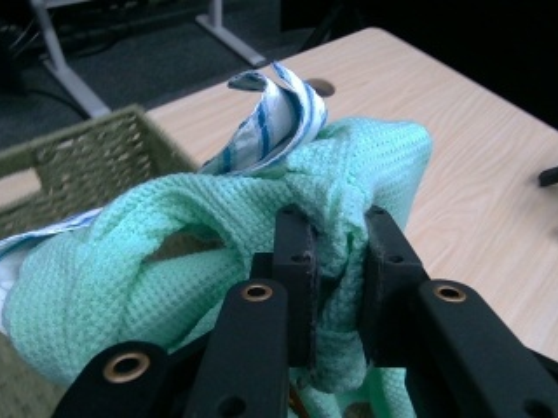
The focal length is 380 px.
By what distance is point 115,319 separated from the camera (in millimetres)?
98

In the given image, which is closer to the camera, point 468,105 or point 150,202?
point 150,202

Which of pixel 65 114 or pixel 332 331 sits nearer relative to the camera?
pixel 332 331

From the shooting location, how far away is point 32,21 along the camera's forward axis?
153.6 cm

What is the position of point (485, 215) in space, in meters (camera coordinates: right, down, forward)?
(0.250, 0.007, 0.444)

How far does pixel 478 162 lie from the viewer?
0.503 m

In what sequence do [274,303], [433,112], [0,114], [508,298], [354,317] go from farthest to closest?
[0,114] → [433,112] → [508,298] → [354,317] → [274,303]

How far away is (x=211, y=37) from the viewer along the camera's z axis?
1909mm

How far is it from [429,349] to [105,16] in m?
2.219

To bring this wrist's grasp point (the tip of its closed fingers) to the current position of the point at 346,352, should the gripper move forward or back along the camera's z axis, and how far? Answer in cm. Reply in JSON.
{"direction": "back", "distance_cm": 2.5}

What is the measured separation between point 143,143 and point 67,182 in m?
0.069

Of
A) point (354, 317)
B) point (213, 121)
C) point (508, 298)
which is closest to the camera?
point (354, 317)

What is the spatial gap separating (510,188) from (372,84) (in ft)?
0.842

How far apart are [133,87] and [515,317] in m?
1.618

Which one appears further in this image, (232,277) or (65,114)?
(65,114)

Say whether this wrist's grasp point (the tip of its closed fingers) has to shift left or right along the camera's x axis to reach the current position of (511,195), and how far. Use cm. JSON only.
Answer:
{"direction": "right", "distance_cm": 28.5}

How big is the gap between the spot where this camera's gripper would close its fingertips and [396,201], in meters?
0.027

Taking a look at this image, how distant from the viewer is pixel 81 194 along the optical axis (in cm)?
33.4

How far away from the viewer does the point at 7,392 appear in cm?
28.0

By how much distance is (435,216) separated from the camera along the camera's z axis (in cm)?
43.4

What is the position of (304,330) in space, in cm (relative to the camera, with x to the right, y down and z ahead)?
(0.5, 2.5, 7.8)

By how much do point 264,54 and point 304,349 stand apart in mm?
1944

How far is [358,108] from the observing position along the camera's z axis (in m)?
0.546

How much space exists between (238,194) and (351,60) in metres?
0.587

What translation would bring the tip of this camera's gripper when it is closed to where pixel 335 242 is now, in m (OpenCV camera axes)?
(-0.002, 0.000, -0.025)

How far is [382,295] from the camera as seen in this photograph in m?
0.077

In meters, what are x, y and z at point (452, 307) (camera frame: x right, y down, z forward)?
(0.031, 0.017, 0.065)
